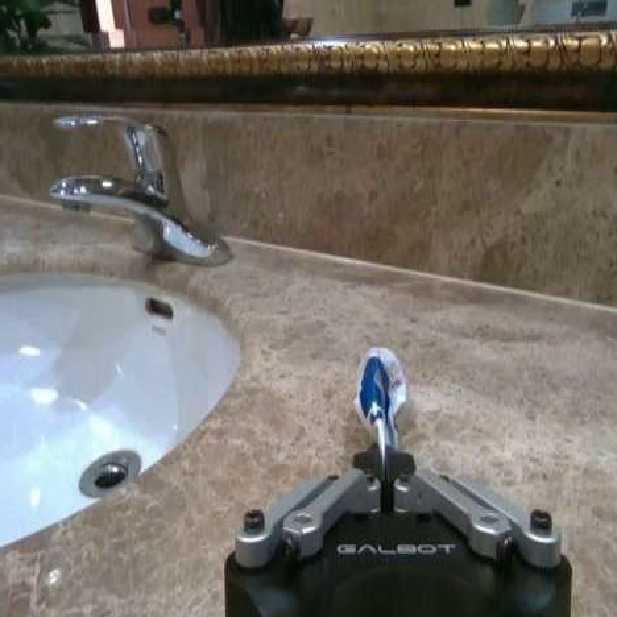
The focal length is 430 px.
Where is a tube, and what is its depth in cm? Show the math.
Pixel: (376, 381)
Endpoints: (356, 407), (397, 413)
Size in pixels = sqrt((397 - 356)**2 + (413 - 407)**2) = 41 px
Actual size ~ 2.3 cm
Depth = focal length * actual size / size in pixels = 430 * 2.3 / 41 = 24.1 cm
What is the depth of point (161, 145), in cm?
47.4
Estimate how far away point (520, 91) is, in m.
0.385
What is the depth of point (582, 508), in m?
0.221
